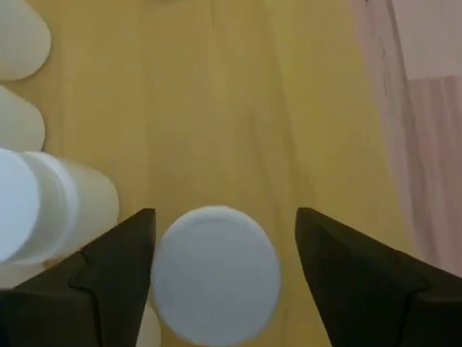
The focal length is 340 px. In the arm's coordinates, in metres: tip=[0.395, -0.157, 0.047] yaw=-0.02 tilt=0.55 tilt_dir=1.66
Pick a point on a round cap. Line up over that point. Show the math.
Round cap: pixel (215, 272)
Spot straight below the gripper: (229, 220)
Error right in the picture ≈ -0.005 m
Error up in the picture ≈ -0.015 m
Picture right, in the arm's axes = (cos(yaw), sin(yaw)) = (cos(-0.02), sin(-0.02)) = (1.000, -0.020)
Picture up, in the arm's axes = (-sin(yaw), cos(yaw)) = (0.020, 1.000)
Move = error right * picture right + error up * picture up = -0.005 * (1.000, -0.020) + (-0.015) * (0.020, 1.000) = (-0.005, -0.015) m
Goal = tip + move = (0.395, -0.157) + (-0.005, -0.015) = (0.390, -0.172) m
Distance to move = sqrt((-0.005)^2 + (-0.015)^2) = 0.016 m
Lined up before moving (within 0.02 m)? 0.016 < 0.02, so yes
